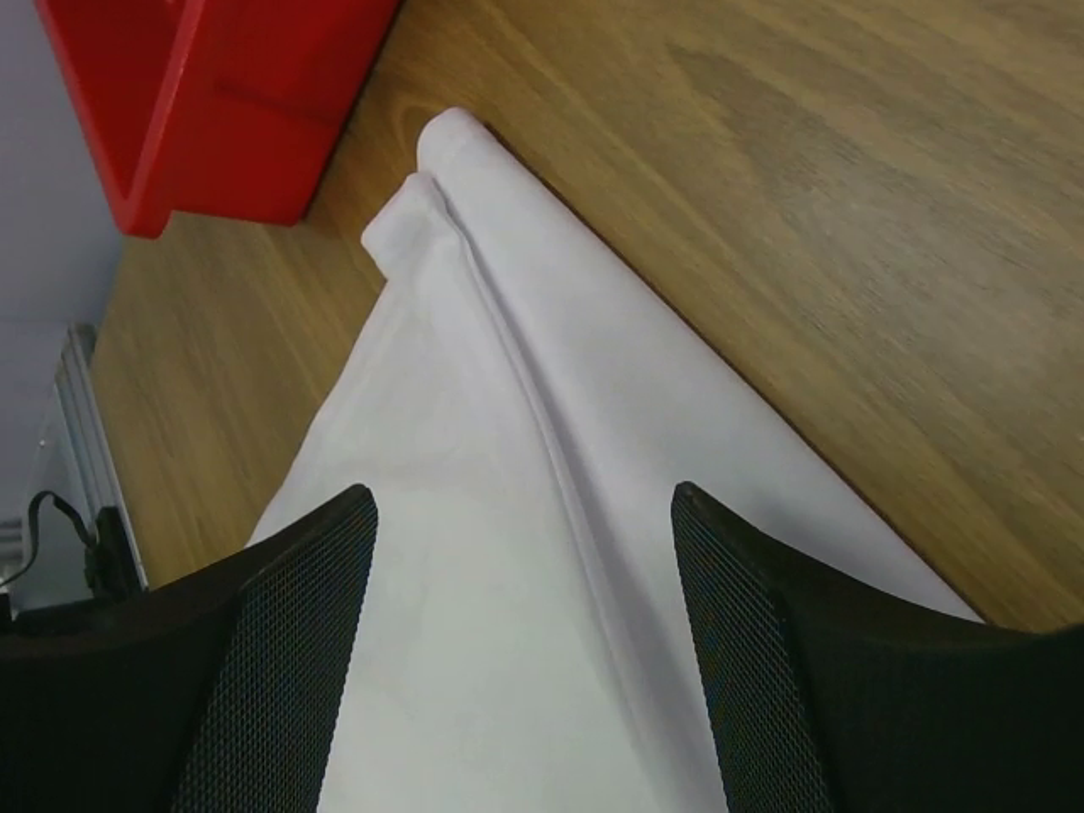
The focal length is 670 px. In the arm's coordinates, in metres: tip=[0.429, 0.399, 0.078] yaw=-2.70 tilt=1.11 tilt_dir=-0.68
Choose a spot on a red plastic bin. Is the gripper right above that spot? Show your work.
Red plastic bin: pixel (212, 102)
Where the gripper would land: (652, 487)
Gap right in the image: about -0.152 m
Gap up in the image: about 0.146 m
Image right, in the arm's axes = (cos(yaw), sin(yaw)) = (cos(-2.70), sin(-2.70)) = (-0.904, -0.427)
Image up, in the arm's axes = (-sin(yaw), cos(yaw)) = (0.427, -0.904)
Move = gap right * image right + gap up * image up = -0.152 * (-0.904, -0.427) + 0.146 * (0.427, -0.904) = (0.200, -0.067) m
New position = tip + move = (0.429, 0.399) + (0.200, -0.067) = (0.629, 0.332) m
Length of the move = sqrt(0.200^2 + (-0.067)^2) = 0.211 m
Lined up (within 0.02 m)? 0.211 >= 0.02, so no
